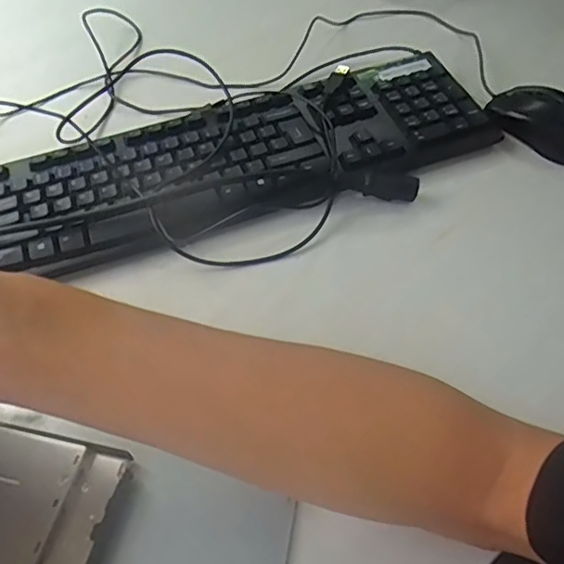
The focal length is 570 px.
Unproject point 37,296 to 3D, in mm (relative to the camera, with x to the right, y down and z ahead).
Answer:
(-99, 6, 231)

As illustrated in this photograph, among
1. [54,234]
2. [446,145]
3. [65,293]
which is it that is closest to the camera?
[65,293]

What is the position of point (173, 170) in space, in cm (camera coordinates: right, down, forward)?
(-9.3, -9.6, 48.6)

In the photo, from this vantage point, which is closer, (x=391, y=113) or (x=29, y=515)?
(x=29, y=515)

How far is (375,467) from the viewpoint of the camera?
262 mm

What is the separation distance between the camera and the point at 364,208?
473mm

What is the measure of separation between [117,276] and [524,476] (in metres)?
0.324

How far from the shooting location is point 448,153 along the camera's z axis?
19.74 inches

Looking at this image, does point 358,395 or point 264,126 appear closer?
point 358,395

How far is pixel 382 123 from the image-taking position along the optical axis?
510 millimetres

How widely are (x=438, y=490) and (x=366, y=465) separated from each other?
35 millimetres

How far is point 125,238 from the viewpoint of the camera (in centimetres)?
45.1

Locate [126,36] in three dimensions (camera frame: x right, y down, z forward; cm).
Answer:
(-18.0, -28.4, 65.5)

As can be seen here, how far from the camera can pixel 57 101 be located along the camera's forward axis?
60.6 centimetres

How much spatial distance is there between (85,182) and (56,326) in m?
0.279

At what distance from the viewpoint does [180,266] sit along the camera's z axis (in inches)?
17.85

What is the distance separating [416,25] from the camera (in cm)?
63.5

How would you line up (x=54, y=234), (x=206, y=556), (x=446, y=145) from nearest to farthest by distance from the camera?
1. (x=206, y=556)
2. (x=54, y=234)
3. (x=446, y=145)

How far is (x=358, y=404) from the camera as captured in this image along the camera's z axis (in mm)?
254

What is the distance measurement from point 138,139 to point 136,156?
0.023 m

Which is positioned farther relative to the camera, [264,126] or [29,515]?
[264,126]

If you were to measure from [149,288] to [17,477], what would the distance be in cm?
16.7

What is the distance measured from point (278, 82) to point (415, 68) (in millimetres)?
136
